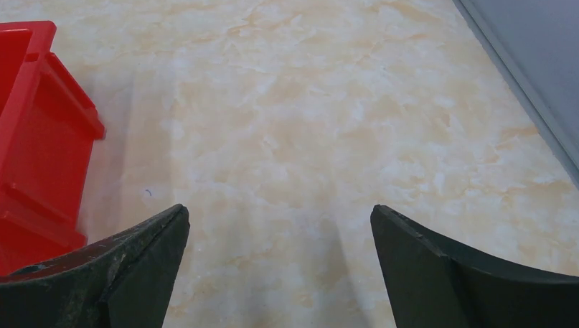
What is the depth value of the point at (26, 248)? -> ~15.1 centimeters
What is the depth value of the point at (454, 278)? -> ~7.8 centimeters
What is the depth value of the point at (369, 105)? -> ~26.3 centimeters
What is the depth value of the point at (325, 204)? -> ~21.6 centimeters
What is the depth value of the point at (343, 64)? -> ~28.8 centimeters
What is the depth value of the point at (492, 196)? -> ~22.0 centimeters
